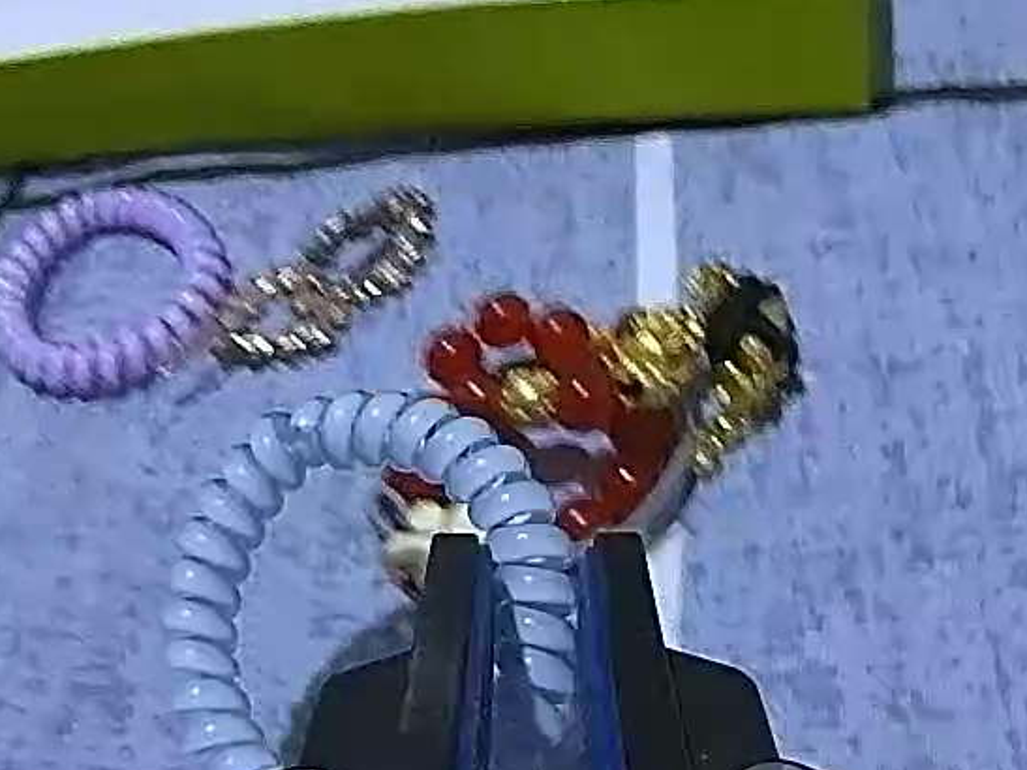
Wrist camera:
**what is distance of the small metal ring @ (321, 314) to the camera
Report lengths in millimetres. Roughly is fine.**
214

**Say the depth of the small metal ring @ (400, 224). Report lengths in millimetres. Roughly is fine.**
225

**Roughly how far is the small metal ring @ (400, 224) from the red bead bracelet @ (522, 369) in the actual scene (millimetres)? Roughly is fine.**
58

